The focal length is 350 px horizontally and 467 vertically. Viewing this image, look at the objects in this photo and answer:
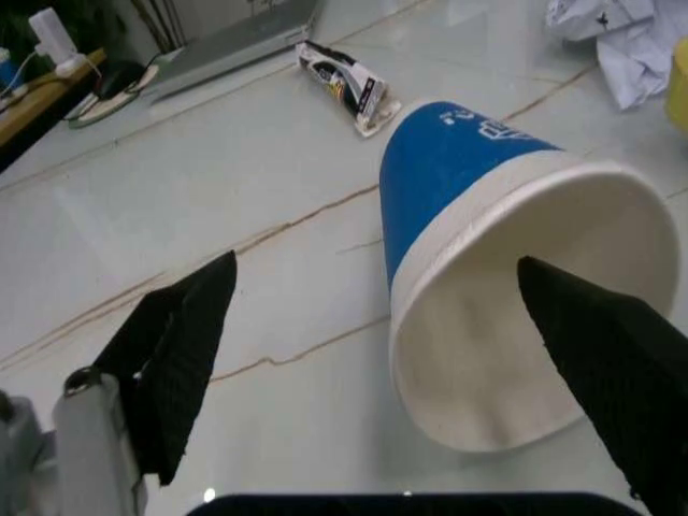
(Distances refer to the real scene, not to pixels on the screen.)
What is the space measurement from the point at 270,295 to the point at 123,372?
0.506 feet

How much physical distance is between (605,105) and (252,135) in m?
0.309

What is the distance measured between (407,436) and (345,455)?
0.028 metres

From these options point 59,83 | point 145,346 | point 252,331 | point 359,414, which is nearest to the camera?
point 145,346

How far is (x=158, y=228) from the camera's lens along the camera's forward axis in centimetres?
32.4

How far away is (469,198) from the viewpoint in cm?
10.5

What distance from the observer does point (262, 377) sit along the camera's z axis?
18.9 cm

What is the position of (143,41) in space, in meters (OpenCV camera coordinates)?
(-1.390, -1.158, 2.428)

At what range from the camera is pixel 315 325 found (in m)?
0.199

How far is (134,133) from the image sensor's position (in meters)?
0.516

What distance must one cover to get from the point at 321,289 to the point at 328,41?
35.4 centimetres

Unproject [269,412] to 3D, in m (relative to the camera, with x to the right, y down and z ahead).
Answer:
(-0.036, 0.058, 0.176)

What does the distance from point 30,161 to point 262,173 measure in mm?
568

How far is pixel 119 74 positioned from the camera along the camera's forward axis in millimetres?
706

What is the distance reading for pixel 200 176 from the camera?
35.8 centimetres

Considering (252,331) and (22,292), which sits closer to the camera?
(252,331)

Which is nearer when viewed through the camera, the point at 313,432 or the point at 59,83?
the point at 313,432

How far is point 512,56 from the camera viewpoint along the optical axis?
0.298m

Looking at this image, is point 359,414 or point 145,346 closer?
point 145,346

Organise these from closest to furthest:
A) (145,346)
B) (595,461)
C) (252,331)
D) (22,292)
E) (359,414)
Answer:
(145,346)
(595,461)
(359,414)
(252,331)
(22,292)

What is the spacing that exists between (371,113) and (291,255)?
0.126 meters

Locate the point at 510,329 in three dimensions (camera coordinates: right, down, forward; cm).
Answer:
(7.4, 2.2, 15.0)

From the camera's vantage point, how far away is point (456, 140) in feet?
0.427
